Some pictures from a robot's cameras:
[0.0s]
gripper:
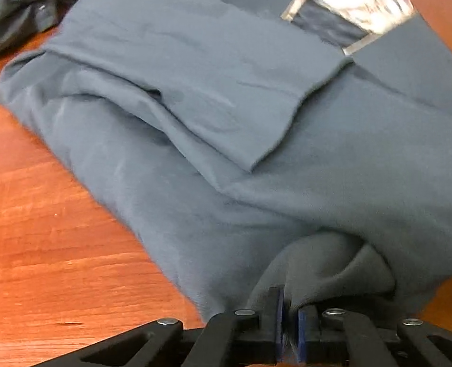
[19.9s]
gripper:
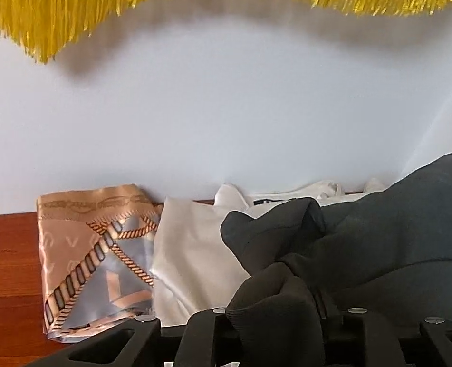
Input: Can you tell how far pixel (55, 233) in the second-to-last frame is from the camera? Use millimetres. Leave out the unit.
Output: 288
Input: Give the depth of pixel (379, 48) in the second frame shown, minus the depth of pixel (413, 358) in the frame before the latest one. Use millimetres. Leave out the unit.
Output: 256
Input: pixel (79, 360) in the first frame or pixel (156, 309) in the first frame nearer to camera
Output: pixel (79, 360) in the first frame
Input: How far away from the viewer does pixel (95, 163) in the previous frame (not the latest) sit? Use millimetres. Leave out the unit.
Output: 277
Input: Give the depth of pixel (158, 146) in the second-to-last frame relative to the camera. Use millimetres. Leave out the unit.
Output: 268
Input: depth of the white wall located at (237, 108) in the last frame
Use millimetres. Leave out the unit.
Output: 346
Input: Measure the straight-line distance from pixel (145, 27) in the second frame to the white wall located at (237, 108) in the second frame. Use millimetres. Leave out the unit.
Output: 124
